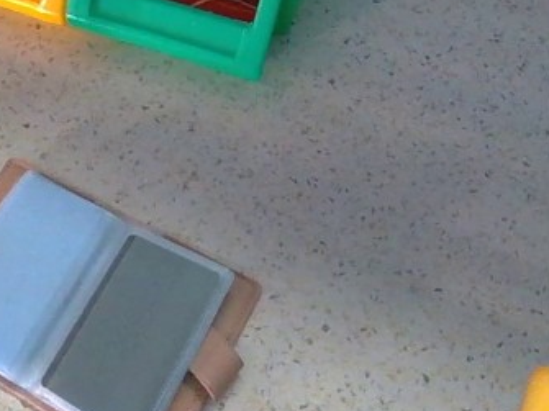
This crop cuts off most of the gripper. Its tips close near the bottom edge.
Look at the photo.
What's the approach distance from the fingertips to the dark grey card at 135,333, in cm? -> 17.0 centimeters.
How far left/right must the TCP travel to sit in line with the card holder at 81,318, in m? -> 0.055 meters left.
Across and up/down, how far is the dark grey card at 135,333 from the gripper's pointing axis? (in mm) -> 28 millimeters left, 135 millimeters down.
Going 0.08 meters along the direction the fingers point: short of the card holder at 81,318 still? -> Yes.
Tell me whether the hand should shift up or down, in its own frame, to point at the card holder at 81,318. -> Down.
